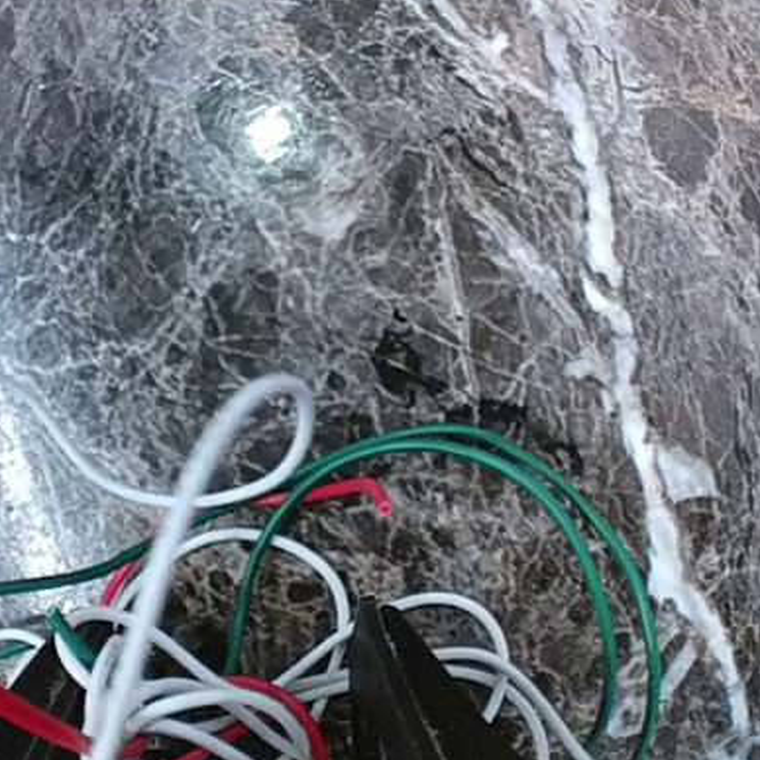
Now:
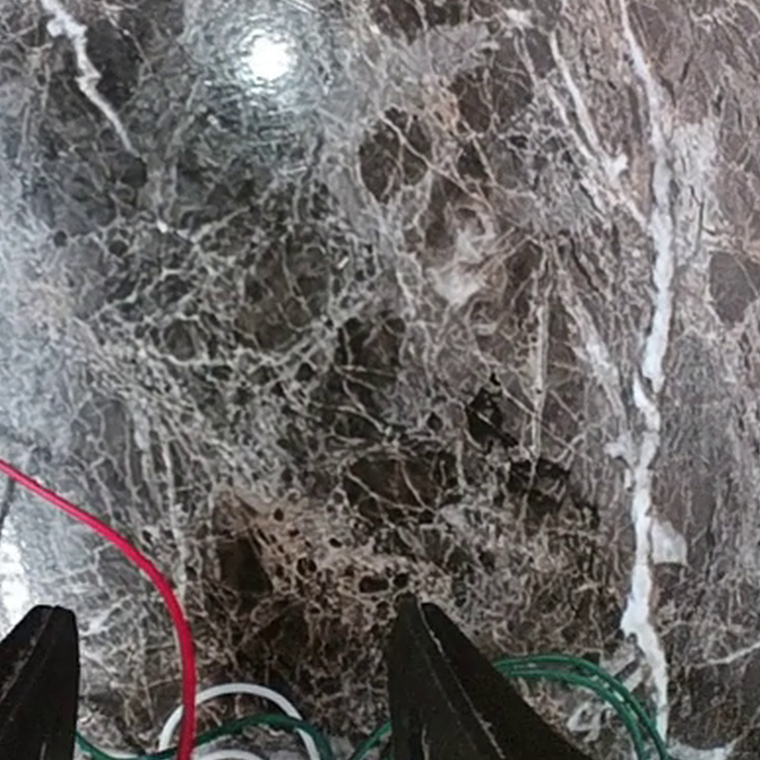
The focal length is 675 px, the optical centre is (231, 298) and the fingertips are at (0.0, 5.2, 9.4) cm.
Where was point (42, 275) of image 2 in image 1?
out of view
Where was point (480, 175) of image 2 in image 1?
[334, 96]
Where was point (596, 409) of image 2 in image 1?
[540, 324]
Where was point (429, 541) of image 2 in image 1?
[361, 526]
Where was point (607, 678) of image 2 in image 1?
[648, 664]
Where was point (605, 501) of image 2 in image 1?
[584, 436]
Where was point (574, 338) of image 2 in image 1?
[490, 246]
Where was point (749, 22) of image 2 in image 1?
out of view
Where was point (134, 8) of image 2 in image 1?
out of view
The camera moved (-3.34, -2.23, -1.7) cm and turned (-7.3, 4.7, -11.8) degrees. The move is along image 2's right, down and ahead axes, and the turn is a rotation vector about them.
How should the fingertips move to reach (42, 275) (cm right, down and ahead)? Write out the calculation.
Match in image 1: out of view, so can't triangulate
Depth by eye ~ 13.7 cm
Right of the camera = (x - centre x) * depth / focal length = (42 - 231) * 13.7 / 675 = -3.8 cm
Down from the camera = (y - centre y) * depth / focal length = (275 - 298) * 13.7 / 675 = -0.5 cm
From the fingertips = (right, down, depth) - fingertips = (-3.8, -0.5, 13.7) - (0.0, 5.2, 9.4) = (-3.8, -5.7, 4.3) cm
If I closed now, would that point be between the fingertips? no
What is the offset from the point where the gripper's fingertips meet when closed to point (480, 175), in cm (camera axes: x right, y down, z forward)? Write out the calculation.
Match in image 1: (334, 96)
Lens distortion: large, but it has little effect on this depth
Corrected for the turn = (334, 96) rotated by (7.3, -4.7, 11.8) degrees = (331, 23)
Disparity in y = 23 - 175 = -152 px
Pixels from centre = 23 - 298 = -275 px
Depth = (focal length * move down - pixels from centre * move ahead) / disparity = (675 * (-2.23) - (-275) * (-1.7)) / (-152) = (-1505.25 - 467.5) / (-152) = -1972.75 / (-152) = 13.0 cm
Right of the camera ~ 5.1 cm
Down from the camera ~ -2.5 cm
From the fingertips = (right, down, depth) - fingertips = (5.1, -2.5, 13.0) - (0.0, 5.2, 9.4) = (5.1, -7.7, 3.6) cm
If I closed now, would that point be between the fingertips? no
